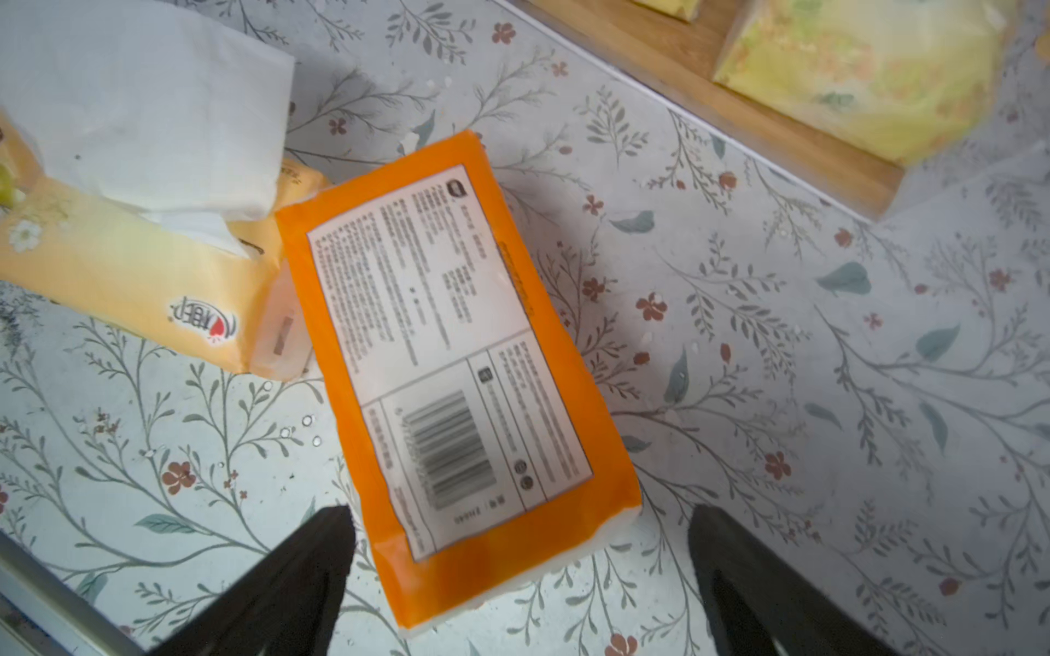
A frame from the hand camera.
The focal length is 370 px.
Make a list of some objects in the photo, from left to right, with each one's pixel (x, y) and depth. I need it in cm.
1. yellow plastic package: [87, 253]; 15.5 cm
2. orange package: [485, 457]; 12.9 cm
3. wooden tray: [677, 59]; 23.6 cm
4. yellow plastic package: [898, 81]; 18.5 cm

